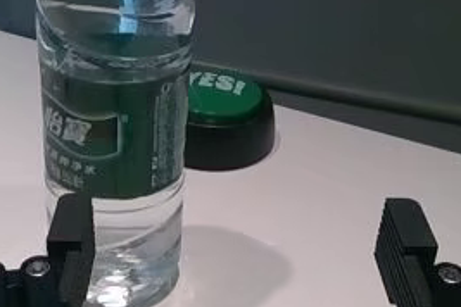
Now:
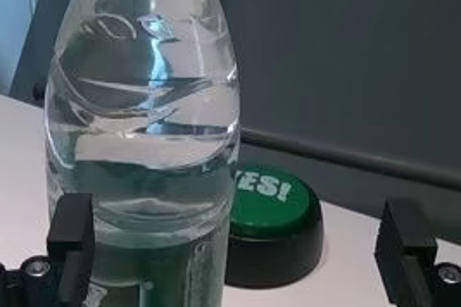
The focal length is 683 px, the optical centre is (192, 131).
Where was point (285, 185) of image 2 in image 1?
[240, 82]
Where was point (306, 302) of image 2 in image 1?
[260, 180]
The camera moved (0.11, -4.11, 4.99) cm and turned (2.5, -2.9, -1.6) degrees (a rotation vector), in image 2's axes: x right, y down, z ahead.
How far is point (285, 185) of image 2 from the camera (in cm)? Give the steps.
In image 1: (240, 82)
Lens distortion: small
Corrected for the turn = (240, 82) rotated by (-2.5, 2.9, 1.6) degrees = (276, 114)
Parallax in y = 114 - 185 = -71 px
Pixels from centre = 114 - 131 = -17 px
Depth = (focal length · move down - pixels from centre · move ahead) / parallax = (683 · (-4.11) - (-17) · 4.99) / (-71) = (-2807.13 - (-84.83)) / (-71) = -2722.3 / (-71) = 38.3 cm
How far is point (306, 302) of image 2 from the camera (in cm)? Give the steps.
In image 1: (260, 180)
Lens distortion: small
Corrected for the turn = (260, 180) rotated by (-2.5, 2.9, 1.6) degrees = (294, 213)
Parallax in y = 213 - 302 = -89 px
Pixels from centre = 213 - 131 = 82 px
Depth = (focal length · move down - pixels from centre · move ahead) / parallax = (683 · (-4.11) - 82 · 4.99) / (-89) = (-2807.13 - 409.18) / (-89) = -3216.31 / (-89) = 36.1 cm
